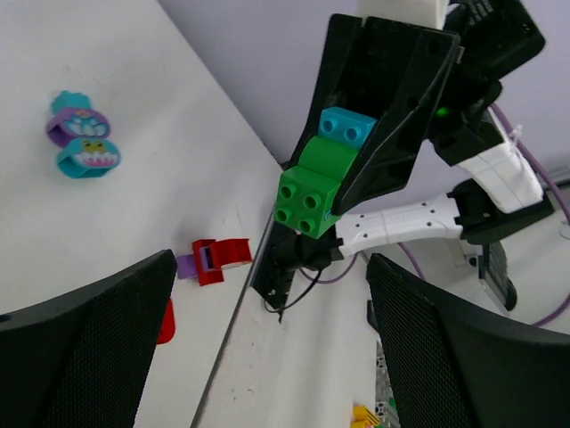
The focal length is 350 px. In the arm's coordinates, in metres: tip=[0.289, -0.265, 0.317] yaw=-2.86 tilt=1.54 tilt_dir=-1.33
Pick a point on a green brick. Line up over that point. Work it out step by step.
Green brick: at (305, 193)
Going straight down, the gripper lands at: (4, 360)
Error right in the image: about 0.025 m
Error up in the image: about 0.051 m
Image right, in the arm's axes = (cos(yaw), sin(yaw)) = (cos(-2.86), sin(-2.86)) = (-0.961, -0.278)
Image up, in the arm's axes = (-sin(yaw), cos(yaw)) = (0.278, -0.961)
Move = error right * image right + error up * image up = 0.025 * (-0.961, -0.278) + 0.051 * (0.278, -0.961) = (-0.010, -0.056) m
New position = tip + move = (0.289, -0.265) + (-0.010, -0.056) = (0.279, -0.321) m
Length of the move = sqrt((-0.010)^2 + (-0.056)^2) = 0.057 m
Already lined up (within 0.02 m)? 0.057 >= 0.02, so no
